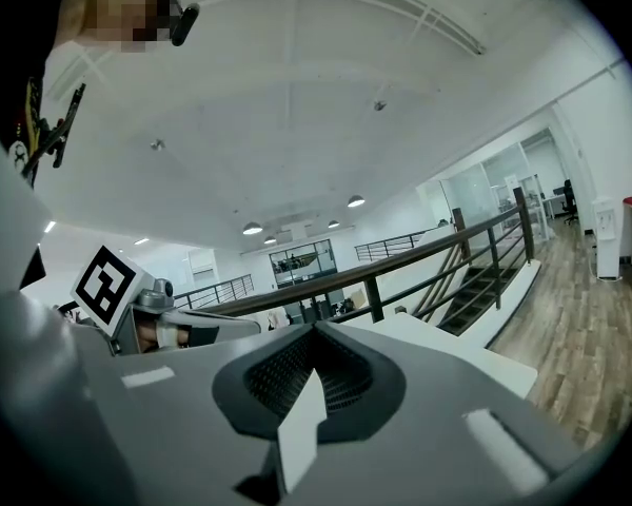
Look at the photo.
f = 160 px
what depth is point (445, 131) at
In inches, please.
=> 82.9
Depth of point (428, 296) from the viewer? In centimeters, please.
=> 258.3
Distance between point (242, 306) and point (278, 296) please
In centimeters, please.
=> 18.6
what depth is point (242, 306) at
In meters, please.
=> 0.725
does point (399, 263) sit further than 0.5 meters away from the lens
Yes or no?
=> yes
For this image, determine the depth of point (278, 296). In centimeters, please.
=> 74.8
